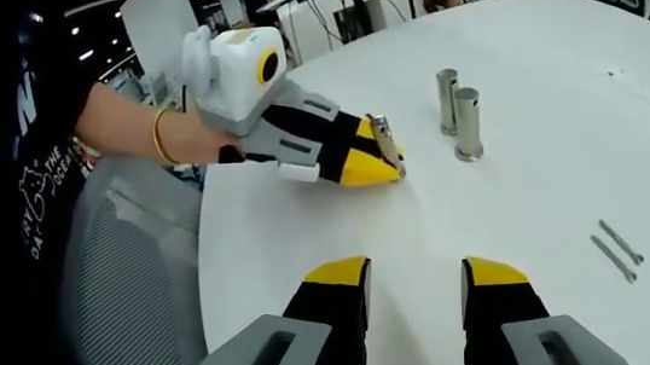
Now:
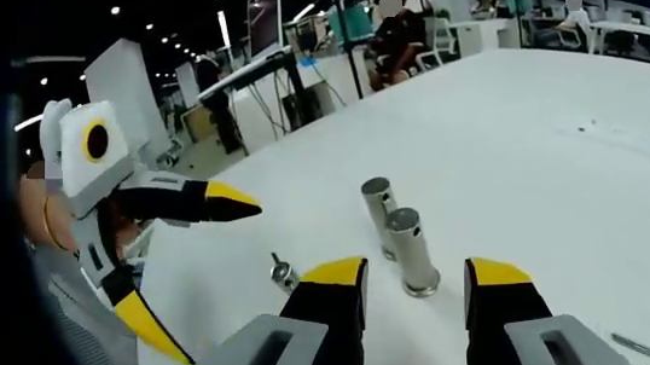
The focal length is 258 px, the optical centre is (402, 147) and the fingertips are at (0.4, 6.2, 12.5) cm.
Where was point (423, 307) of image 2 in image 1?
[468, 169]
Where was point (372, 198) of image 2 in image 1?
[443, 81]
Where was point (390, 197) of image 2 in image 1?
[456, 83]
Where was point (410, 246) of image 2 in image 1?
[468, 116]
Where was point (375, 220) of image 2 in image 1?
[441, 99]
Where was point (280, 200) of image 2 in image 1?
[351, 95]
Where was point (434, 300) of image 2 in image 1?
[476, 165]
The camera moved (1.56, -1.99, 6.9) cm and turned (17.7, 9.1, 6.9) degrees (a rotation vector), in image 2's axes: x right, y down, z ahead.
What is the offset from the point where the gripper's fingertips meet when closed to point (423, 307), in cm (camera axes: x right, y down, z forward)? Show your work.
Same point in image 1: (468, 169)
Lens distortion: too large to triangulate
Depth ≈ 14.1 cm
Right of the camera ≈ 1.4 cm
Down from the camera ≈ 10.2 cm
From the fingertips = (right, down, depth) − fingertips = (1.4, 10.2, 14.1) − (0.4, 6.2, 12.5) = (1.0, 4.0, 1.6) cm
Between the fingers? no
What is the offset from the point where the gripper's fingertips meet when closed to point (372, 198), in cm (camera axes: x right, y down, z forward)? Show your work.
Same point in image 1: (443, 81)
Lens distortion: small
Corrected for the turn = (443, 81) rotated by (-17.7, -9.1, -6.9) degrees = (398, 161)
Shift in y = 161 − 198 = -37 px
Pixels from centre = 161 − 147 = 14 px
Depth = (focal length × move down − pixels from centre × move ahead) / shift = (258 × (-1.99) − 14 × 6.9) / (-37) = (-513.42 − 96.6) / (-37) = -610.02 / (-37) = 16.5 cm
Right of the camera = (x − centre x) × depth / focal length = (372 − 402) × 16.5 / 258 = -1.9 cm
Down from the camera = (y − centre y) × depth / focal length = (198 − 147) × 16.5 / 258 = 3.3 cm
From the fingertips = (right, down, depth) − fingertips = (-1.9, 3.3, 16.5) − (0.4, 6.2, 12.5) = (-2.3, -2.9, 4.0) cm
Between the fingers? no
